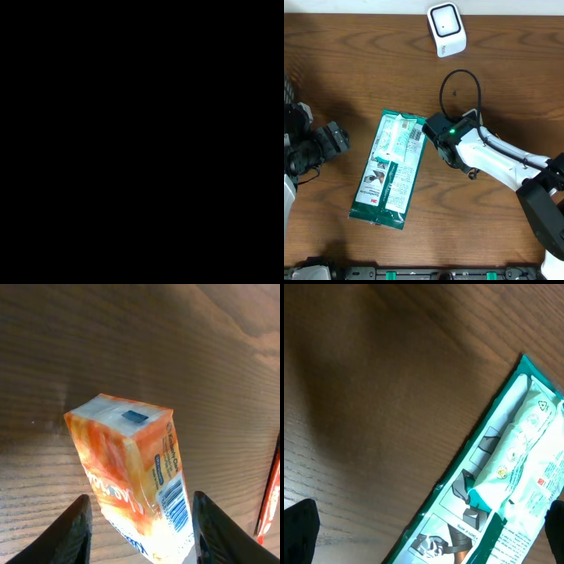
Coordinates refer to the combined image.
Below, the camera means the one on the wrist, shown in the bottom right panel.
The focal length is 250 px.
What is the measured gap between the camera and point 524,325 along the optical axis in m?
0.26

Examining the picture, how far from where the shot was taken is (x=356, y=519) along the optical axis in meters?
0.21

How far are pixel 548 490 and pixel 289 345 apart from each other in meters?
0.25

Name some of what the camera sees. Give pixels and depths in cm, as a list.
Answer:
- packet (521, 463): 22.3 cm

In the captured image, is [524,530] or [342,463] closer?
[342,463]

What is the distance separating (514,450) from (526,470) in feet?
0.07

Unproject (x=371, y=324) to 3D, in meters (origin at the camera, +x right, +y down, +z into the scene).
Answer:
(-0.042, -0.079, 0.203)

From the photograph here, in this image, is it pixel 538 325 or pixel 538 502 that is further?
pixel 538 325

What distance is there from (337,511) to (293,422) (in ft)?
0.25

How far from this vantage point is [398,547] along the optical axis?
217 mm

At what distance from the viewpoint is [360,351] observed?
200mm

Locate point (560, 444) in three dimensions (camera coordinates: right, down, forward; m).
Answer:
(0.127, 0.018, 0.231)

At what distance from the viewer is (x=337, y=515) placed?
20.1 centimetres

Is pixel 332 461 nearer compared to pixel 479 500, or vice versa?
pixel 332 461

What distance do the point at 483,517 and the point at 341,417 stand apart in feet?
0.51

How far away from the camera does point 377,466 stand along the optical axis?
21.0 cm

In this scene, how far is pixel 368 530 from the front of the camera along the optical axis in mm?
210

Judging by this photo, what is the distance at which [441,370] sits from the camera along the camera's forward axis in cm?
22.6
